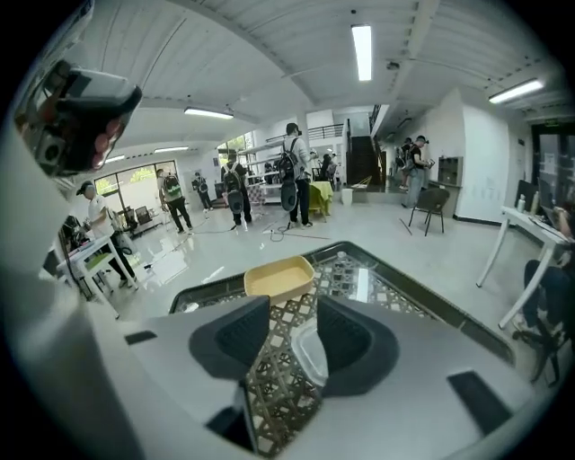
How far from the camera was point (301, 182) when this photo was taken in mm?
1996

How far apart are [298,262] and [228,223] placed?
3.114 metres

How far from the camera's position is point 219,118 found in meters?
2.893

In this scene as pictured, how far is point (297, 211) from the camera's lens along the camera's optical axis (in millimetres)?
2551

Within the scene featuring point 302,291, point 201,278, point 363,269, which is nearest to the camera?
point 302,291

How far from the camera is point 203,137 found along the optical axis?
3.744m

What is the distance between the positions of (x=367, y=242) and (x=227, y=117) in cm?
386.3

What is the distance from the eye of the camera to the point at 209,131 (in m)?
3.576

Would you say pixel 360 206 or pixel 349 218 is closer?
pixel 349 218

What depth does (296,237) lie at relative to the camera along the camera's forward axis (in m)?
2.039

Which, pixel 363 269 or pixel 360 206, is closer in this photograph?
pixel 363 269

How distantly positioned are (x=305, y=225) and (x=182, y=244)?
8.028ft

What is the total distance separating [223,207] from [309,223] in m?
3.949

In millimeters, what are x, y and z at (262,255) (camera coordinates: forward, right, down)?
(1704, -380, 351)

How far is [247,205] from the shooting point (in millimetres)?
2817

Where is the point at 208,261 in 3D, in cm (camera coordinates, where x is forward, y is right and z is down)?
(167.6, -115.5, 46.4)

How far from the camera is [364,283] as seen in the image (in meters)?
0.322

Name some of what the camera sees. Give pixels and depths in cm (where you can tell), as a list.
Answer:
- clear container [312,352]
- tan tray [279,276]: 36.7 cm
